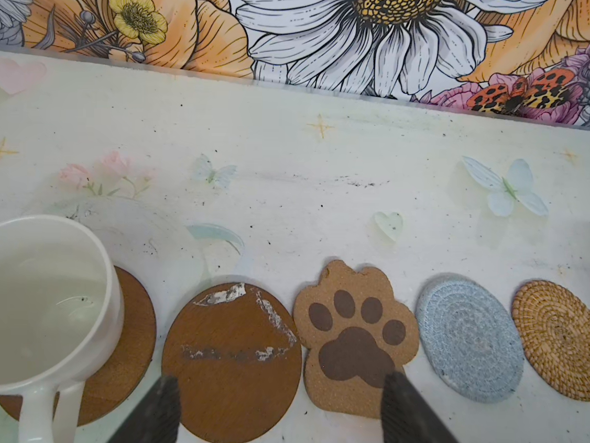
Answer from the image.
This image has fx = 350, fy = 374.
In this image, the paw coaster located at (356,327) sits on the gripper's right.
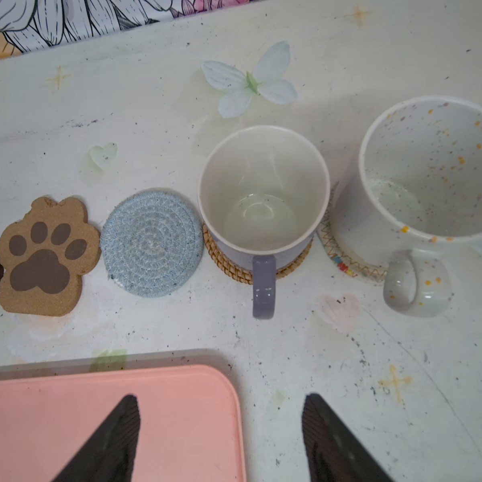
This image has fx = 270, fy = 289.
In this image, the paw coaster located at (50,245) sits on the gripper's left.
